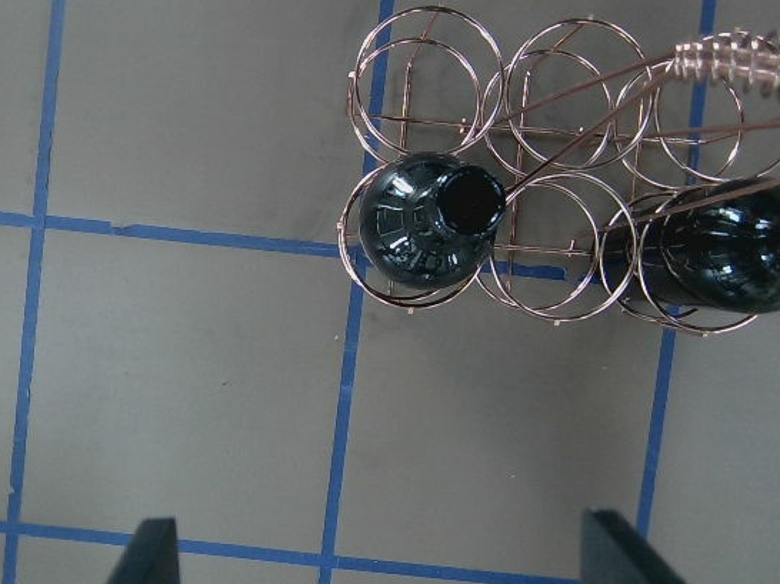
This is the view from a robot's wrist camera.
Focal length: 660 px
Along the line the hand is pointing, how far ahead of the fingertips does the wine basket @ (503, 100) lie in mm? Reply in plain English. Only counting the approach direction, the wine basket @ (503, 100) is forward of the fingertip plane by 308 millimeters.
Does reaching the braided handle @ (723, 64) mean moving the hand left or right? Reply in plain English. From the hand's current position, the braided handle @ (723, 64) is to the right.
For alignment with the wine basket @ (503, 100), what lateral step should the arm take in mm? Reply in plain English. For the fingers to line up with the wine basket @ (503, 100), the hand should shift 109 millimeters to the right.
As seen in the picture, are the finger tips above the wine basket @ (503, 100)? No.
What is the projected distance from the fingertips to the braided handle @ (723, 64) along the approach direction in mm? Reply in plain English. The approach depth from the fingertips to the braided handle @ (723, 64) is about 28 millimeters.
